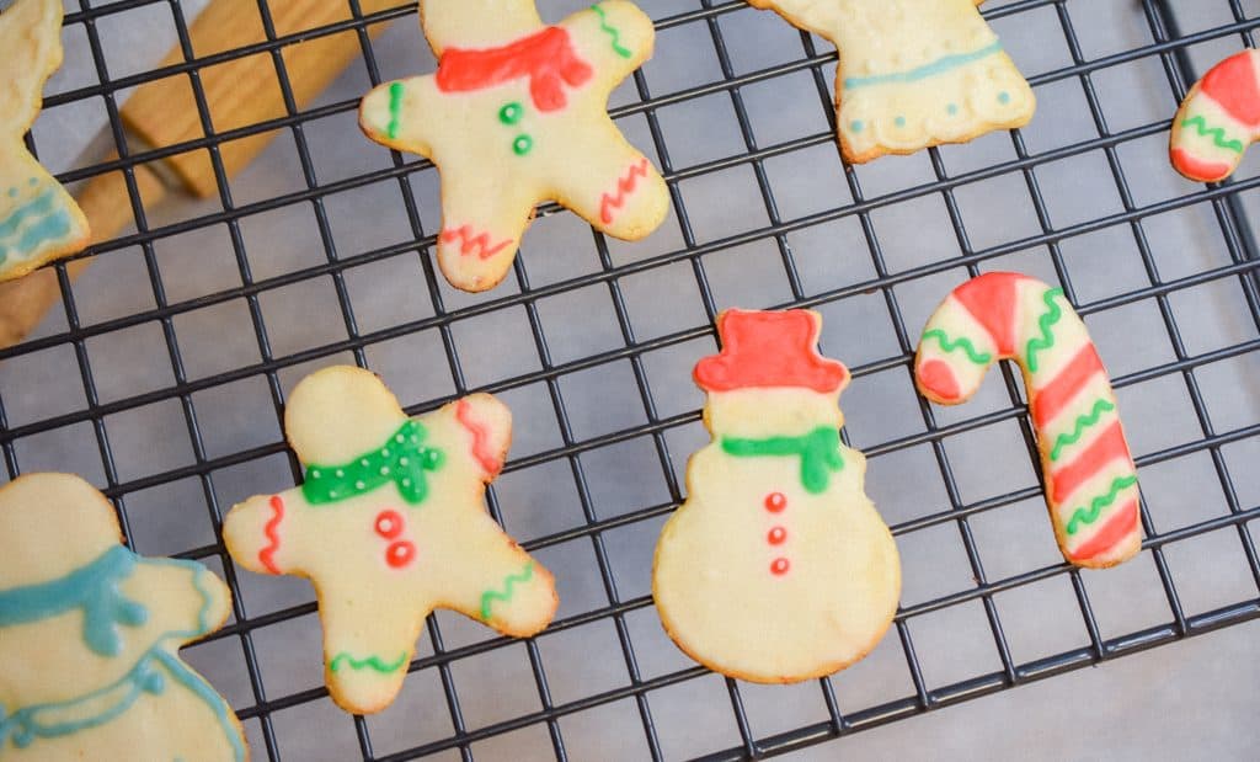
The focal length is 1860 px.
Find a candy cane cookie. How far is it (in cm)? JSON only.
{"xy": [1053, 404], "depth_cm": 43.1}
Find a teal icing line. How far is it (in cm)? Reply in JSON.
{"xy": [925, 68], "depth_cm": 44.0}
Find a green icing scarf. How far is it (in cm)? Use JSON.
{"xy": [378, 469], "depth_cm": 43.0}
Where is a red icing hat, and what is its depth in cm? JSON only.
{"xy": [770, 353], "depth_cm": 43.2}
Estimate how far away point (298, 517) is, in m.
0.43
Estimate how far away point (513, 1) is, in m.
0.44
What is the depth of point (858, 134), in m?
0.44
